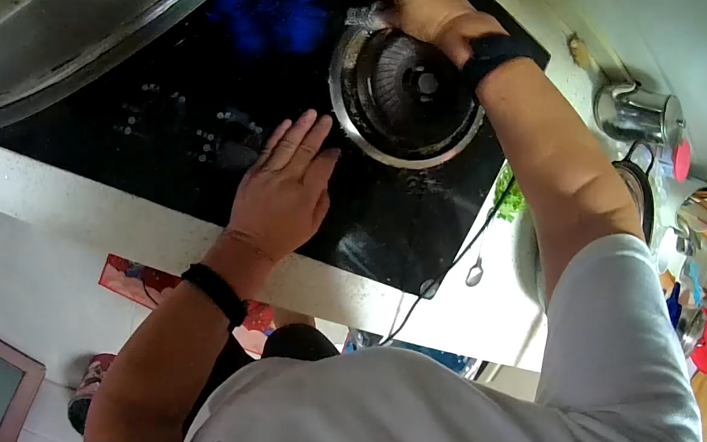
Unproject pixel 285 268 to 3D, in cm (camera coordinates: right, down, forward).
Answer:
(-8.4, 5.7, 44.7)

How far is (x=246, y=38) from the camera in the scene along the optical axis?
347 mm

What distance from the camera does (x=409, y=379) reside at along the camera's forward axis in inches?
9.21

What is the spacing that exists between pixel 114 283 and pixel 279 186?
1043 mm

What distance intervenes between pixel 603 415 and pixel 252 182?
34.8cm

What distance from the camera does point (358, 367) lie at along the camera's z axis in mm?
257

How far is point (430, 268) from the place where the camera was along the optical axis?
50.9 centimetres

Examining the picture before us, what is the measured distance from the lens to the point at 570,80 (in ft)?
1.675

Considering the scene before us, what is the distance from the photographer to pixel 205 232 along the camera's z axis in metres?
0.390

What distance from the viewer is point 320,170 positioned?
0.381 m

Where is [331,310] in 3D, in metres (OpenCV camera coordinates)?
(-0.029, 0.118, 0.481)

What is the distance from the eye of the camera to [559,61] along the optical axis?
0.491m

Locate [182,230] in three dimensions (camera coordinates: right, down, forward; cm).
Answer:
(-19.1, 0.6, 38.3)

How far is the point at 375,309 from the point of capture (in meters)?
0.507

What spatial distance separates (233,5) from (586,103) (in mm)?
568
